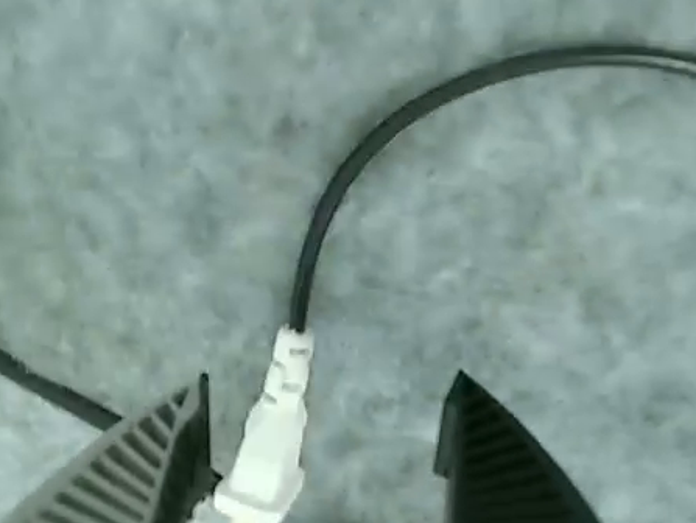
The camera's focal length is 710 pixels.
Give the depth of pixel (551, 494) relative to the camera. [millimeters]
97 millimetres
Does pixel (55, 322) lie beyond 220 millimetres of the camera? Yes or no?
No
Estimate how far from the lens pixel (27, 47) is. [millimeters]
140 millimetres
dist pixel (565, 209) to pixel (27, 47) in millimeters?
115 millimetres
